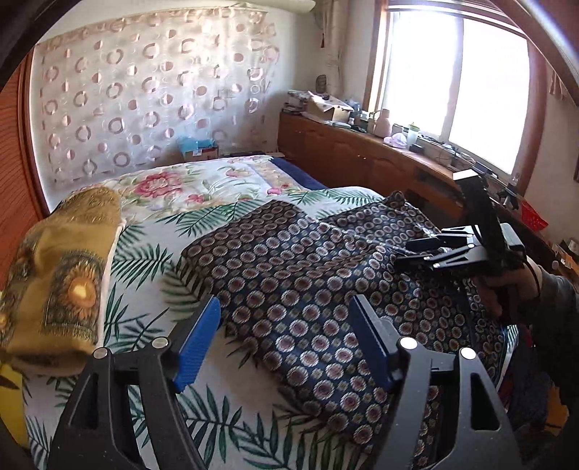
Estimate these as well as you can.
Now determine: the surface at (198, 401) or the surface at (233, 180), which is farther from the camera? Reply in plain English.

Farther: the surface at (233, 180)

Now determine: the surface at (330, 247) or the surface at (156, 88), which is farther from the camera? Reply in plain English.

Farther: the surface at (156, 88)

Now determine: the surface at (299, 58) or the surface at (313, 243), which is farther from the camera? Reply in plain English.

Farther: the surface at (299, 58)

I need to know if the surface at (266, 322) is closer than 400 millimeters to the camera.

Yes.

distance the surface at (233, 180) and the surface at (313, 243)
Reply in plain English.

It comes to 927 millimeters.

